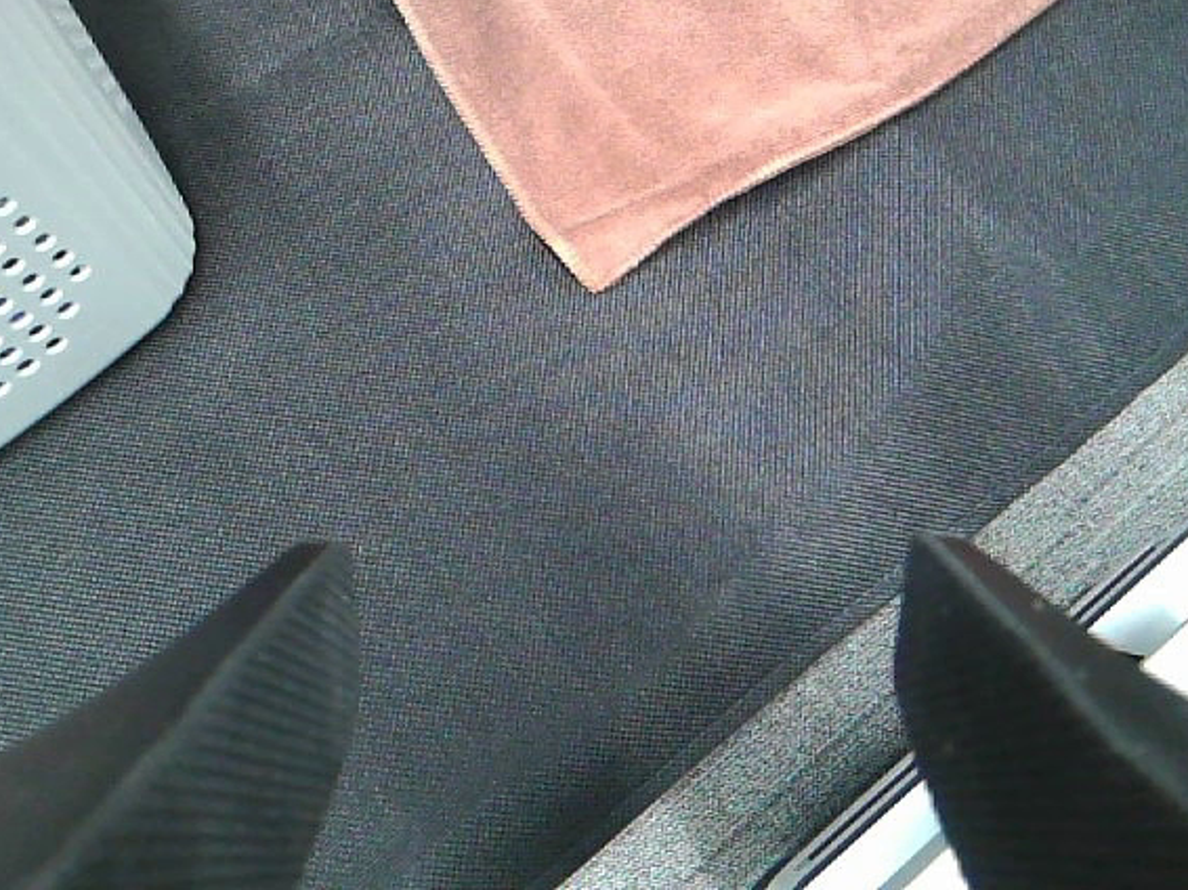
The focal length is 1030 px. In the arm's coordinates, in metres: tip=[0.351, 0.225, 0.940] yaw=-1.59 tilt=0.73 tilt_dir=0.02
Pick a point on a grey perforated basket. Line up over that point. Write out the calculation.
Grey perforated basket: at (74, 229)
Spot straight below the gripper: (633, 691)
Error right in the image ≈ -0.160 m
Error up in the image ≈ 0.124 m
Image right, in the arm's axes = (cos(yaw), sin(yaw)) = (cos(-1.59), sin(-1.59)) = (-0.019, -1.000)
Image up, in the arm's axes = (-sin(yaw), cos(yaw)) = (1.000, -0.019)
Move = error right × image right + error up × image up = -0.160 × (-0.019, -1.000) + 0.124 × (1.000, -0.019) = (0.127, 0.158) m
New position = tip + move = (0.351, 0.225) + (0.127, 0.158) = (0.478, 0.383) m
Length of the move = √(0.127² + 0.158²) = 0.203 m
Already lined up (within 0.02 m)? 0.203 ≥ 0.02, so no
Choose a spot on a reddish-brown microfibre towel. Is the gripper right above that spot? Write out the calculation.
Reddish-brown microfibre towel: at (643, 45)
Spot straight below the gripper: (633, 691)
Error right in the image ≈ 0.004 m
Error up in the image ≈ 0.241 m
Image right, in the arm's axes = (cos(yaw), sin(yaw)) = (cos(-1.59), sin(-1.59)) = (-0.019, -1.000)
Image up, in the arm's axes = (-sin(yaw), cos(yaw)) = (1.000, -0.019)
Move = error right × image right + error up × image up = 0.004 × (-0.019, -1.000) + 0.241 × (1.000, -0.019) = (0.241, -0.009) m
New position = tip + move = (0.351, 0.225) + (0.241, -0.009) = (0.592, 0.216) m
Length of the move = √(0.241² + (-0.009)²) = 0.241 m
Lined up (within 0.02 m)? 0.241 ≥ 0.02, so no
